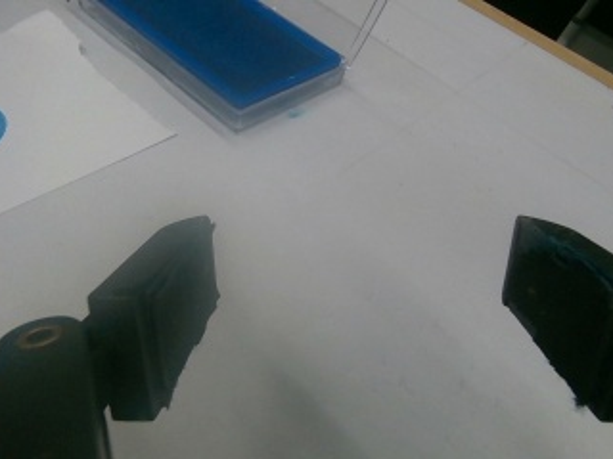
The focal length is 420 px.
Between the surface at (433, 48) and the surface at (340, 387), which is further from where the shot was taken? the surface at (433, 48)
Is it the surface at (531, 415) or the surface at (589, 370) that's farther from the camera? the surface at (531, 415)
Estimate the camera's range to the surface at (583, 190). Round it. ~24 cm
depth from camera for the surface at (263, 282)
Round it. ~16 cm
What distance separates the surface at (165, 220) from the camera? Round it. ~17 cm
how far apart the surface at (589, 370) and the surface at (433, 48)
Round it. ~30 cm
